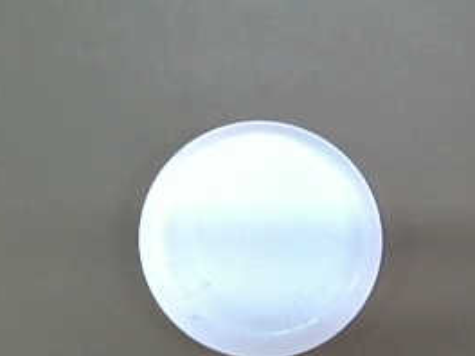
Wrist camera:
Looking at the picture, what's the actual width of the white plate?
1) 18.4 cm 2) 33.8 cm
1)
